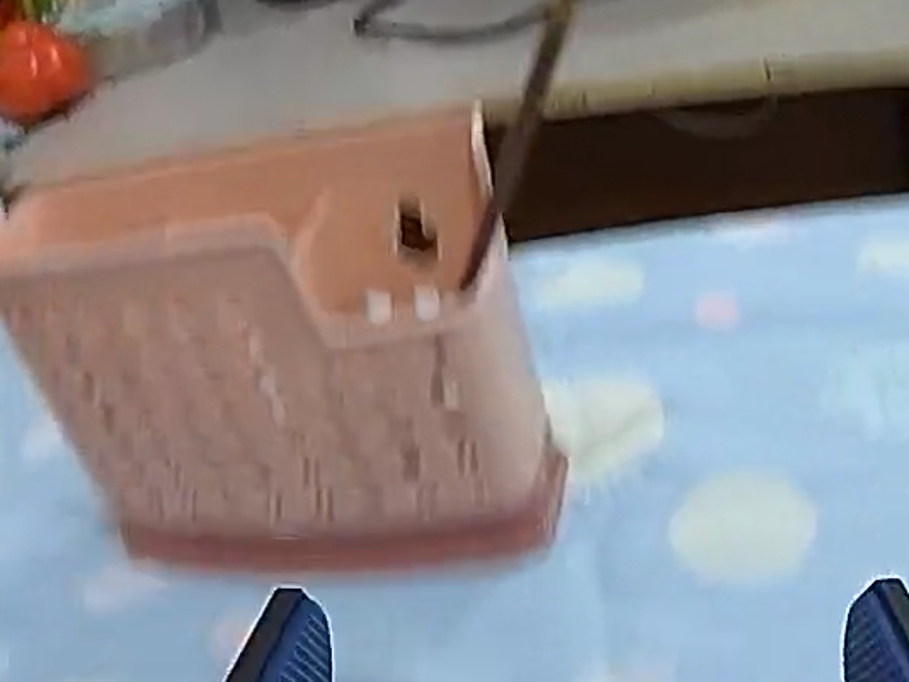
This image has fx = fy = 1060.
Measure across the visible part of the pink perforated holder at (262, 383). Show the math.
Real size ≈ 15.7 cm
Edge pixels: (230, 151), (308, 569)
Size in the image = √((308 - 230)² + (569 - 151)²) = 425 px
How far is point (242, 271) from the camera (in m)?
0.307
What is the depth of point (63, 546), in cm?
42.1
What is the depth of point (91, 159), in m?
0.724
